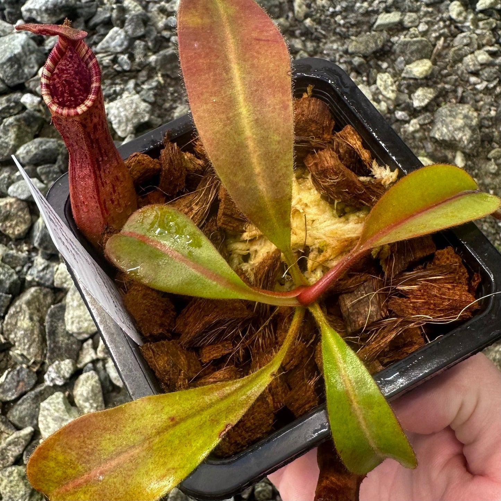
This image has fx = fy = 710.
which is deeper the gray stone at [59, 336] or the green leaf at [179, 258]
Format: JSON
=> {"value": "gray stone"}
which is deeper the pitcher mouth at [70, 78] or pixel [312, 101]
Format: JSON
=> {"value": "pixel [312, 101]"}
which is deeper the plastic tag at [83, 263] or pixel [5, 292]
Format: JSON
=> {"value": "pixel [5, 292]"}
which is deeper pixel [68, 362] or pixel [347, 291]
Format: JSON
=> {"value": "pixel [68, 362]"}
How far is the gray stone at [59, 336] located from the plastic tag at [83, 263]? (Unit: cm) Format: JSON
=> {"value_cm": 11.5}
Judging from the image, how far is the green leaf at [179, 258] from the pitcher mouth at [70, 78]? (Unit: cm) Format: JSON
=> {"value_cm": 5.9}
